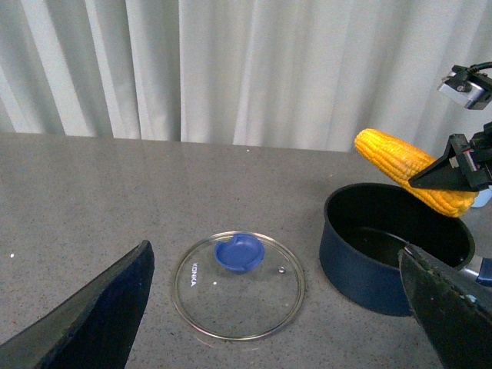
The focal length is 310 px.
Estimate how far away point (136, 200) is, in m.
0.55
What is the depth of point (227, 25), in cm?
61.5
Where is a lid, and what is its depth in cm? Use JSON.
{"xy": [237, 296], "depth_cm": 37.1}
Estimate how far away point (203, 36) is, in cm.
60.9
